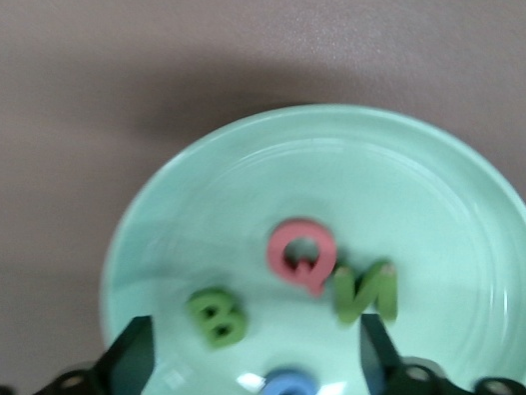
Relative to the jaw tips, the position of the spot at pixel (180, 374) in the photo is lower.
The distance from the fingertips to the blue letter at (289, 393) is 6.6 centimetres.
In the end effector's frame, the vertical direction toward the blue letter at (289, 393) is down.
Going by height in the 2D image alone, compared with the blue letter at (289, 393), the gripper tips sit higher.
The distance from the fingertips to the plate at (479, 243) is 10.8 centimetres.
